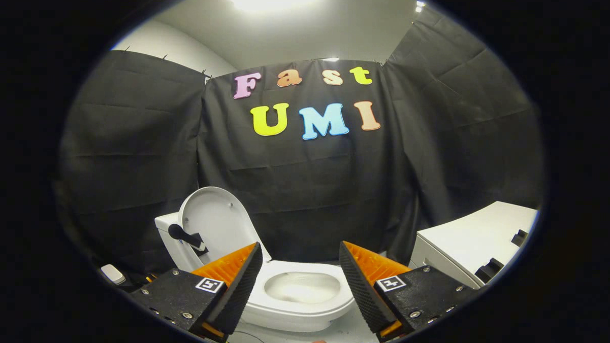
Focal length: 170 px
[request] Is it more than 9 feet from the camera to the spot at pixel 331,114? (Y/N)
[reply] N
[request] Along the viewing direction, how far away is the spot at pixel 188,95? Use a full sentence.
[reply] The spot at pixel 188,95 is at a depth of 3.6 feet.
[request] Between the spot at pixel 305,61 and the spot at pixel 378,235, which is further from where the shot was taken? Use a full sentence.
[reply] Checking the spot at pixel 378,235 against the spot at pixel 305,61, the farther from the camera turns out to be the spot at pixel 305,61.
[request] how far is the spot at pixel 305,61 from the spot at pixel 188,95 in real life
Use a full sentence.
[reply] As the crow flies, the spot at pixel 188,95 to the spot at pixel 305,61 is 4.0 feet.
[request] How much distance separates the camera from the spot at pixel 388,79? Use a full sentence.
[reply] The spot at pixel 388,79 lies at roughly 3.7 feet from the camera.
